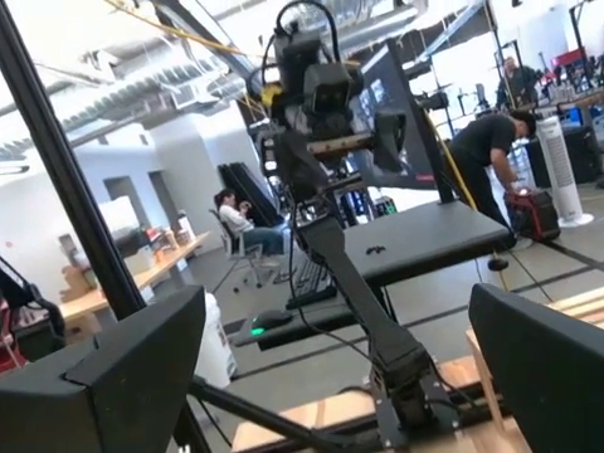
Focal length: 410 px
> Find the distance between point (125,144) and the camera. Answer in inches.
206.4 in from the camera.
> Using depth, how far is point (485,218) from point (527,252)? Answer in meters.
2.409 m
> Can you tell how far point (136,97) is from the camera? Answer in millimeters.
It's 4803 mm away.
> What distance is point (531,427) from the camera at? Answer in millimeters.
83 mm, roughly.
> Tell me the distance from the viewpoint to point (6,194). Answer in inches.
Close to 170.7 in.
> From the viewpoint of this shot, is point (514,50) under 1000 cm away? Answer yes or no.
Yes.
